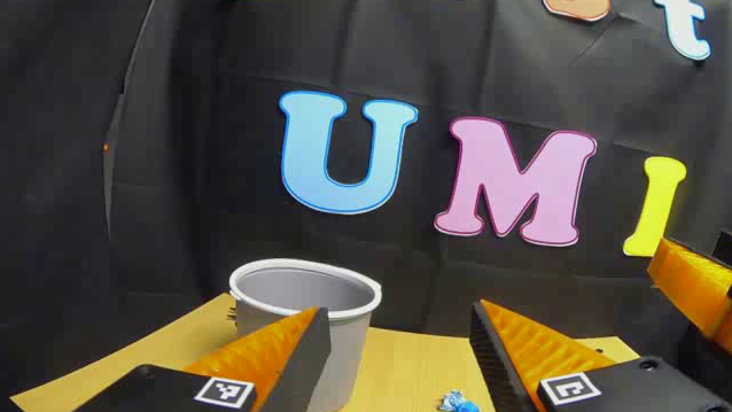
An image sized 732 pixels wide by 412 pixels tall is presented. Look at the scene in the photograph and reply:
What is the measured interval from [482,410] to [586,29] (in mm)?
994

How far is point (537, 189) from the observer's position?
0.74m

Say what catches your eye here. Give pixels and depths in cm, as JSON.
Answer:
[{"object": "desktop", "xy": [394, 385], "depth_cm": 62.5}, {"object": "garbage bin", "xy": [347, 346], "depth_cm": 47.9}]

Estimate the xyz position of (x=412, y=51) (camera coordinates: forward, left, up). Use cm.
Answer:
(76.8, -10.4, 40.2)

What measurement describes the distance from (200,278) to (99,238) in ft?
1.05

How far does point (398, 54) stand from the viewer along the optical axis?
0.77 m

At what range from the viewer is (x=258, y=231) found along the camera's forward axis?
2.848 ft

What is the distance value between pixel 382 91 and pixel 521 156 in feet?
1.17

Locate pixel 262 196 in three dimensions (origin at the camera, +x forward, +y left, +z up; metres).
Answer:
(0.856, 0.249, 0.020)

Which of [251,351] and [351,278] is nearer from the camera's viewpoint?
[251,351]

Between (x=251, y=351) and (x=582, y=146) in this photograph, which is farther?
(x=582, y=146)

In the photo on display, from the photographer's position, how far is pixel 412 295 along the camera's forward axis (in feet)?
2.74

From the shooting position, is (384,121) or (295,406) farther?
(384,121)

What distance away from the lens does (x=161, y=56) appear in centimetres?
84.0

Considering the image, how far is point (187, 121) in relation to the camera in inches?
34.41

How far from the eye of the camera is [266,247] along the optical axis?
87.0 centimetres

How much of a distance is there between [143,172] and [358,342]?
2.478ft

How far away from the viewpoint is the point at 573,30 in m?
0.70
